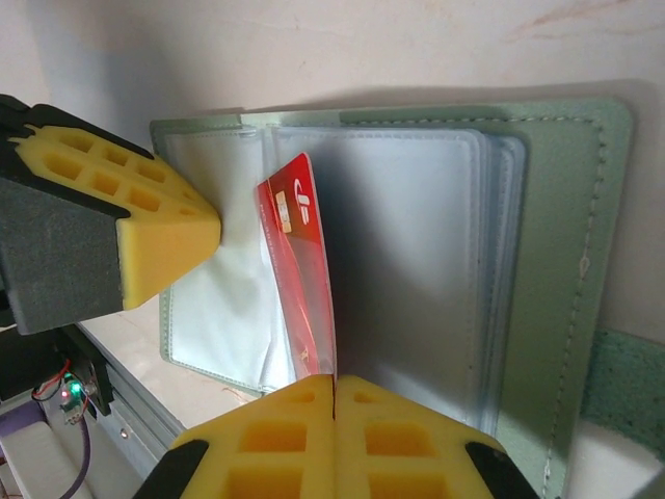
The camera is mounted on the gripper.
Not the pixel distance, the real one: how far is point (560, 205) from point (293, 377)?
approximately 10.3 cm
Which is closer to where the photo was taken from, point (538, 23) or point (246, 51)?
point (538, 23)
How far is point (560, 205) from where the picture was taken?
approximately 7.5 cm
How far is point (434, 415) from me, looking through this camera?
approximately 7.2 cm
